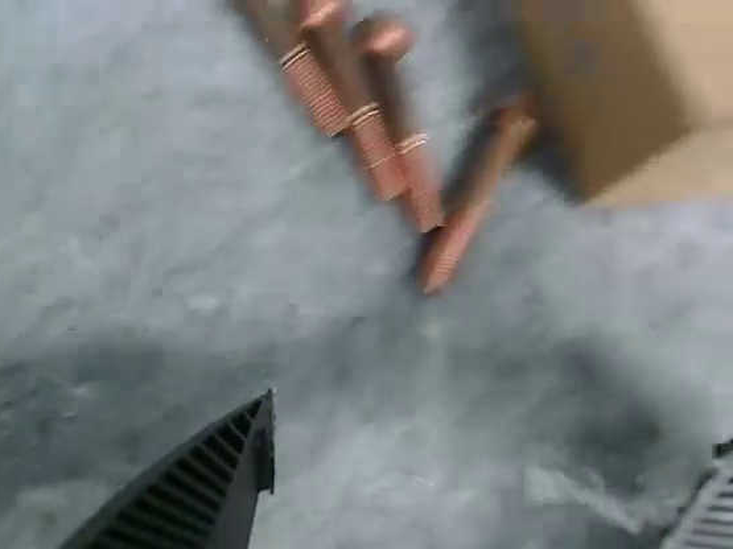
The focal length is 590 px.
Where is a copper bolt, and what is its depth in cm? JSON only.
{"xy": [308, 85], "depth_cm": 19.3}
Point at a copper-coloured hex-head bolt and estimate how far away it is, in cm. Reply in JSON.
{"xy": [517, 122], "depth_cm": 19.5}
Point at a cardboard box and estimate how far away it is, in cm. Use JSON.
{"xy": [634, 73], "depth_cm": 16.8}
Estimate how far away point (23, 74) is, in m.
0.186
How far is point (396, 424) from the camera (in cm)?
17.3
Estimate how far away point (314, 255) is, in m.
0.183
